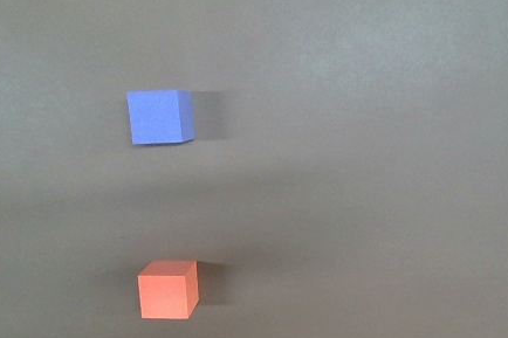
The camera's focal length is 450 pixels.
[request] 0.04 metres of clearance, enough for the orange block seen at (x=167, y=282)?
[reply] No
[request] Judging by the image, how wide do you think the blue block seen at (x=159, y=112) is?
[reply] ~0.073 metres
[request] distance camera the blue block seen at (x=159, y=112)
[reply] ~0.520 metres
